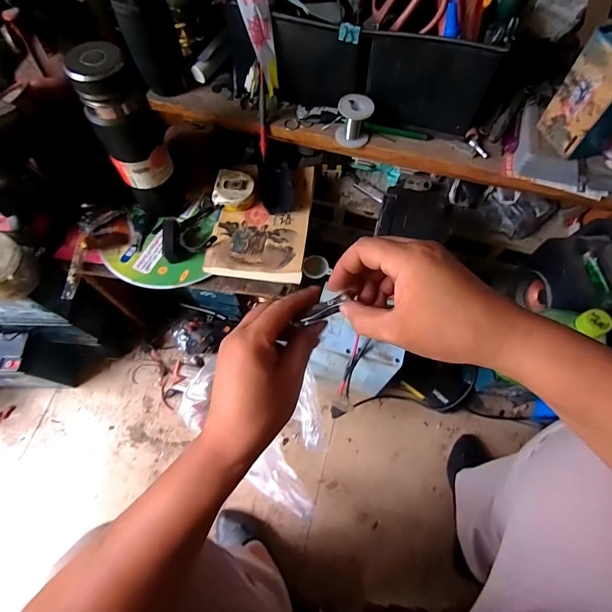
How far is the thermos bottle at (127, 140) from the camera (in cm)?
50.2
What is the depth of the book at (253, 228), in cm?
57.8
